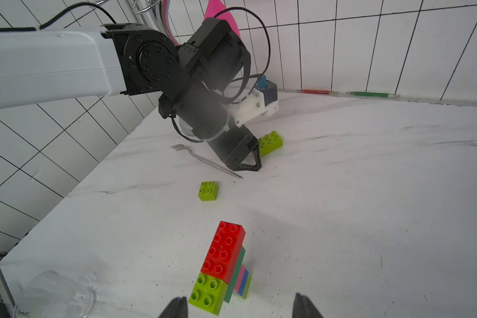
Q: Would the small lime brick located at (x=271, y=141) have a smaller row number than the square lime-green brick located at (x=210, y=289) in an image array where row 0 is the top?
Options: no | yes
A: yes
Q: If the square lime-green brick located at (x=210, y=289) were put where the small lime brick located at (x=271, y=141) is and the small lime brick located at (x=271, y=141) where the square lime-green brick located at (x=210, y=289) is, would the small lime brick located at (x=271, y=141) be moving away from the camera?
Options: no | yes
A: no
